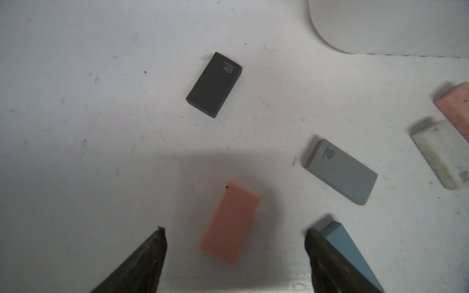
[request] Tell me how far into the scene the salmon eraser at pixel column 230, row 223 sits, measured from the camera. Answer in millimetres. A rough figure will do.
[reply] 109 mm.
[request] What does the salmon eraser at pixel column 230, row 223 measure across? Answer in millimetres. A rough figure will do.
[reply] 25 mm.
